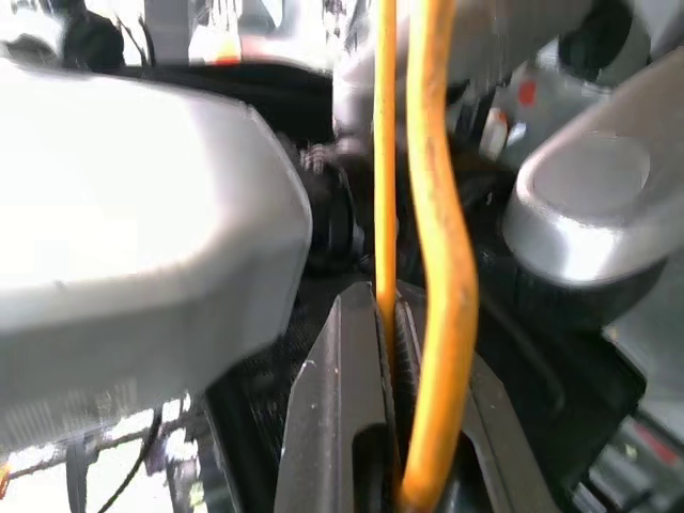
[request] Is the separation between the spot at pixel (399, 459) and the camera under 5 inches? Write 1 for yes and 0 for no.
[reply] 1
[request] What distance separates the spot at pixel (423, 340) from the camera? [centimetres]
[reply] Around 7.1 centimetres
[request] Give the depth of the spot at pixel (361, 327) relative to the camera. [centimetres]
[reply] Around 7.3 centimetres
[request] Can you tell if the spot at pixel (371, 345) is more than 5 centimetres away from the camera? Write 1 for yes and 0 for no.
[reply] 1
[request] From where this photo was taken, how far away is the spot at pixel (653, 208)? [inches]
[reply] Around 8.2 inches
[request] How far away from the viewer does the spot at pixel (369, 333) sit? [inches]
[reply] Around 2.8 inches
